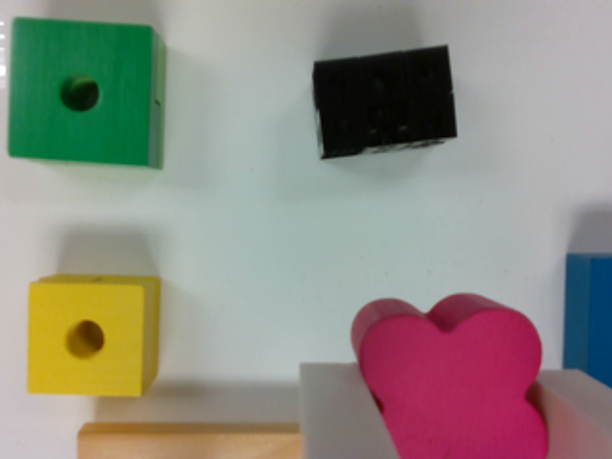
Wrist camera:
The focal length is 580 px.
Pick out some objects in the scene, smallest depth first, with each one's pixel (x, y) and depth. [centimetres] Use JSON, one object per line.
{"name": "black block", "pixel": [385, 102], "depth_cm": 25.0}
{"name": "blue block", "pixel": [588, 318], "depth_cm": 26.8}
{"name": "green cube", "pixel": [83, 92], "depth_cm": 26.9}
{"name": "yellow cube", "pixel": [90, 335], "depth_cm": 27.6}

